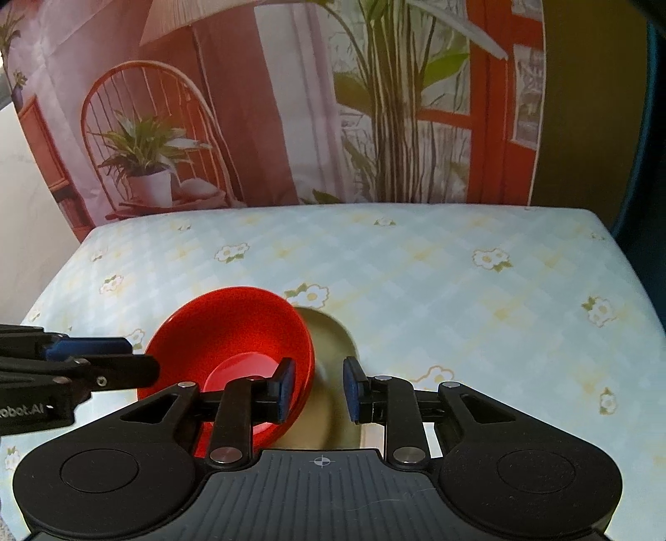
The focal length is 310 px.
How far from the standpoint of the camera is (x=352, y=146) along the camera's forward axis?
1.438ft

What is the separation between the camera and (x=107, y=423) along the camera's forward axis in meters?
0.057

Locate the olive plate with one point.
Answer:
(329, 375)

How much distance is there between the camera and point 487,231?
1.126ft

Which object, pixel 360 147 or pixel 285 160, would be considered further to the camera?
pixel 285 160

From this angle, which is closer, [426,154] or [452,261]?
[452,261]

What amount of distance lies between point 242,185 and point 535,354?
539 millimetres

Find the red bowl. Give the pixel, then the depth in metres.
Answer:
[233,333], 0.198 metres

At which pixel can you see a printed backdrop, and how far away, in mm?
[291, 104], 413 mm

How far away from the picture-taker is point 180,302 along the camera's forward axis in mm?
342

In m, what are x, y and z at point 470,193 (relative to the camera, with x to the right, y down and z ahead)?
(0.232, -0.149, 0.422)

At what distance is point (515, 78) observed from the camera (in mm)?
280

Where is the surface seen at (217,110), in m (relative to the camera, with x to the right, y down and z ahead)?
(-0.173, -0.305, 0.440)

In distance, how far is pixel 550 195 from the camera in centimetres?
37.6

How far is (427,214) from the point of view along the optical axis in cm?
39.0

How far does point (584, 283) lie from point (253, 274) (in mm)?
386

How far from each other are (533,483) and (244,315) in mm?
176

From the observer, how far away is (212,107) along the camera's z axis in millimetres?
436

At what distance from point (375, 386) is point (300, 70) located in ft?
1.457

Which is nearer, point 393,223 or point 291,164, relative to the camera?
point 393,223
